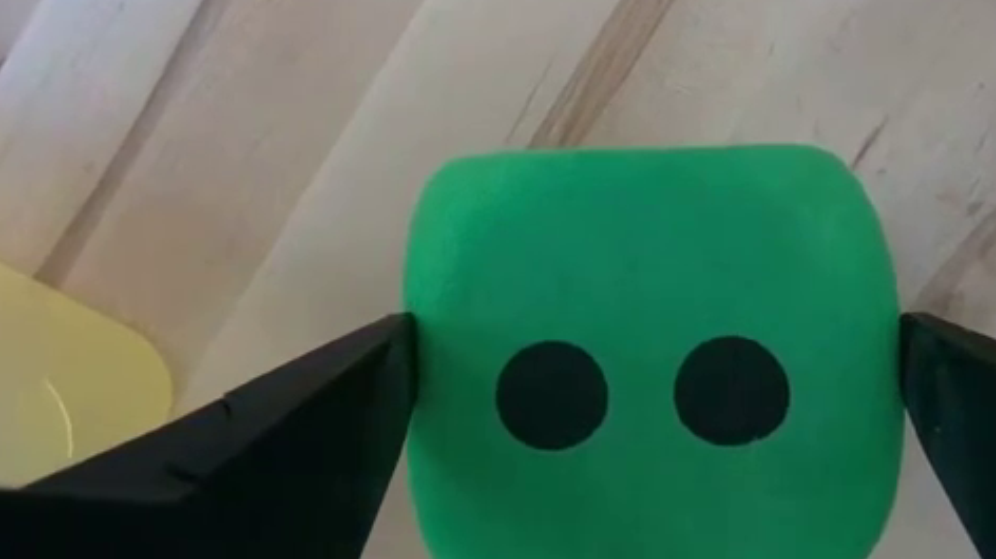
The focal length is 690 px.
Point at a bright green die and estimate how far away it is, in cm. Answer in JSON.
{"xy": [657, 431], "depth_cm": 10.5}
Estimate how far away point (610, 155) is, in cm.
11.3
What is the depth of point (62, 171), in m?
0.182
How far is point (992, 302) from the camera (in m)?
0.180
